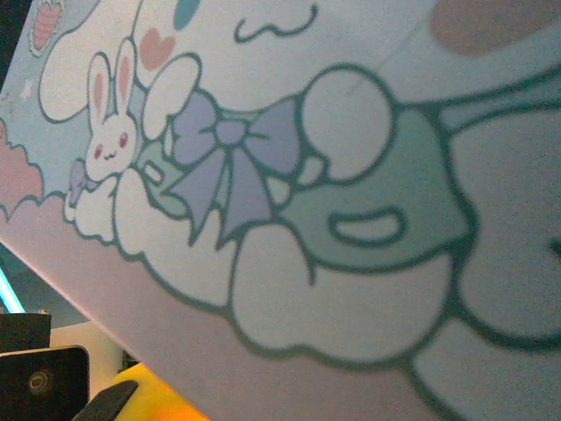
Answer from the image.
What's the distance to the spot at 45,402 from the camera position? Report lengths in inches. approximately 5.2 in
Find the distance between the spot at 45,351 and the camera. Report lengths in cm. approximately 13.5 cm
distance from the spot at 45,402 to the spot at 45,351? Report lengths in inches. approximately 0.8 in
